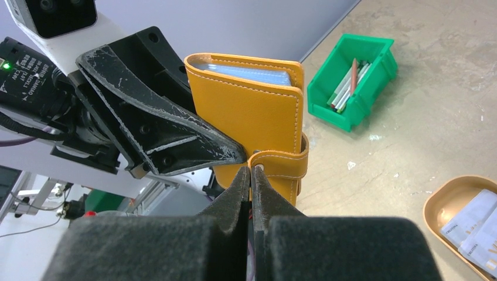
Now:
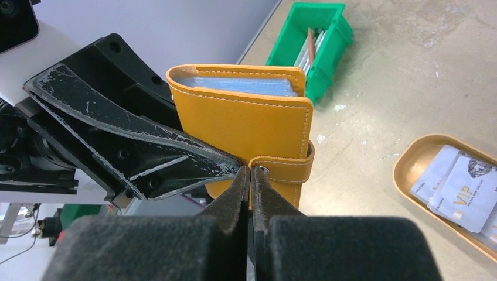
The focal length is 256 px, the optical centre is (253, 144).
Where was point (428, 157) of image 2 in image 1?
[463, 199]
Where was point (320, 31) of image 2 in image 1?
[365, 64]
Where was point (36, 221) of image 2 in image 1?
[64, 201]
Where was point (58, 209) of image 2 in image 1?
[84, 195]
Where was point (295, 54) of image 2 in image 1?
[337, 81]
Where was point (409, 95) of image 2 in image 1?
[450, 134]
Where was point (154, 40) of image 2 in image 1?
[207, 51]
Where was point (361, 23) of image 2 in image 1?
[407, 60]
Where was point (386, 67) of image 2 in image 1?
[428, 105]
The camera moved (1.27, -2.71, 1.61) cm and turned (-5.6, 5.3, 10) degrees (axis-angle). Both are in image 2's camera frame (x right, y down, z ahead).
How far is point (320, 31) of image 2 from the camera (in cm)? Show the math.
Same point in image 1: (365, 64)
Lens distortion: small
With the camera's turn undone = (365, 64) rotated by (5.6, -5.3, -10) degrees = (324, 22)
Shift in y = 22 - 31 = -9 px, too small to triangulate
Depth: about 53.8 cm
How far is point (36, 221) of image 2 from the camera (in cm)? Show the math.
Same point in image 1: (64, 201)
Lens distortion: small
With the camera's turn undone = (64, 201) rotated by (5.6, -5.3, -10) degrees = (42, 214)
Shift in y = 214 - 221 = -7 px, too small to triangulate
Depth: about 132.0 cm
